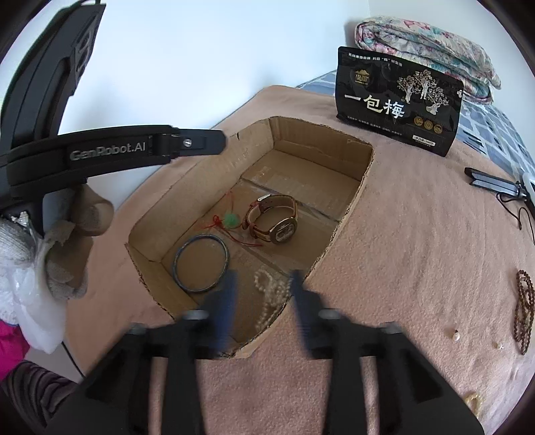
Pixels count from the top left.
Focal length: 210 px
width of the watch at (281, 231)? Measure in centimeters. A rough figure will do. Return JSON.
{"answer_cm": 6}
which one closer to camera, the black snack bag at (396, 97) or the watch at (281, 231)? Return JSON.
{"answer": "watch"}
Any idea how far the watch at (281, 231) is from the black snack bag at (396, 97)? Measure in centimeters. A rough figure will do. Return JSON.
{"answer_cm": 31}
